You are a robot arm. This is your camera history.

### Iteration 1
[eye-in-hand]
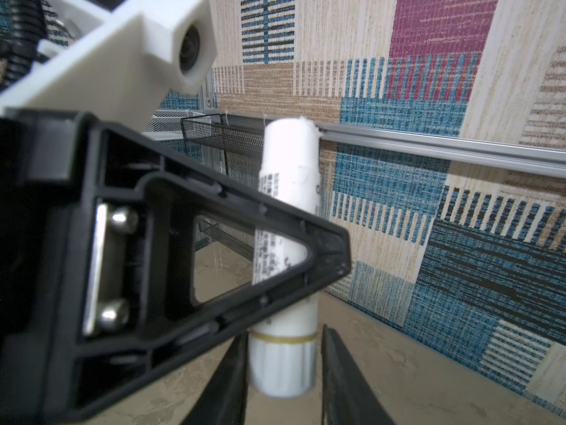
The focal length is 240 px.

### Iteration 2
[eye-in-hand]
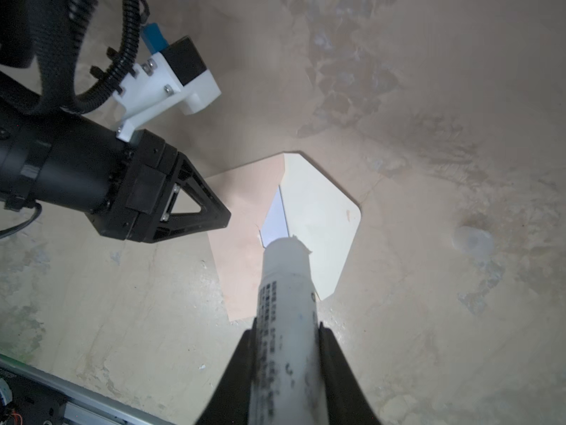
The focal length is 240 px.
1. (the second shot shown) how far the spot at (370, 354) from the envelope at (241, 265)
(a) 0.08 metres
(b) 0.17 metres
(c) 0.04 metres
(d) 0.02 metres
b
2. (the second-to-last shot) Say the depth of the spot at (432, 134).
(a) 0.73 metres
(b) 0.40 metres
b
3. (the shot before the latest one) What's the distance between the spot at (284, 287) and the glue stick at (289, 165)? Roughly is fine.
0.04 metres
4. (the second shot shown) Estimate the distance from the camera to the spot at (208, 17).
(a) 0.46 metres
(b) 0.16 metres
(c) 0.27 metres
c
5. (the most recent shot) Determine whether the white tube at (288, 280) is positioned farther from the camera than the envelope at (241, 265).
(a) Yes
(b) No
b
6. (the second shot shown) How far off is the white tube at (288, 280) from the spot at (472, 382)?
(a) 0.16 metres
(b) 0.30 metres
b
